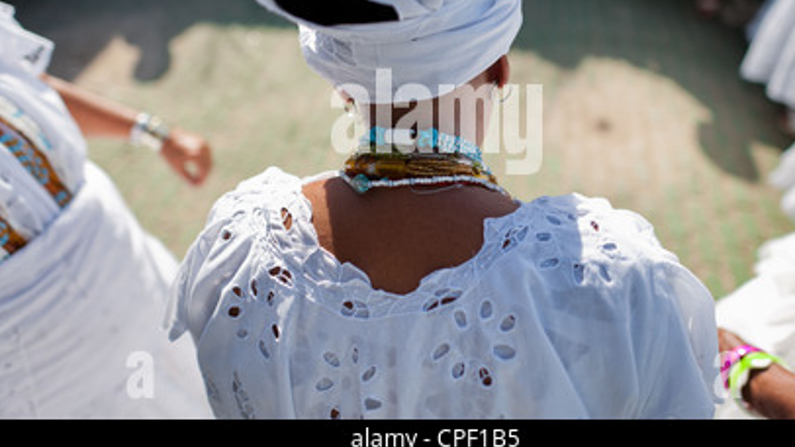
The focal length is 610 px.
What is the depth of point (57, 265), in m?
0.811
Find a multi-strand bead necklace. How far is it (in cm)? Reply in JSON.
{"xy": [416, 161], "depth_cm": 59.4}
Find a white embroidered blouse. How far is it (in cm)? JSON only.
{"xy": [451, 330], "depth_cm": 52.1}
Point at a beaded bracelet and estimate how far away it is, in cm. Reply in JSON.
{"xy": [745, 367], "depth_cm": 74.2}
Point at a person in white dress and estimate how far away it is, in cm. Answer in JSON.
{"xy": [425, 210], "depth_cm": 56.7}
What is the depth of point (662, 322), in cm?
52.9
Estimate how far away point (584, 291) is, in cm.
52.2
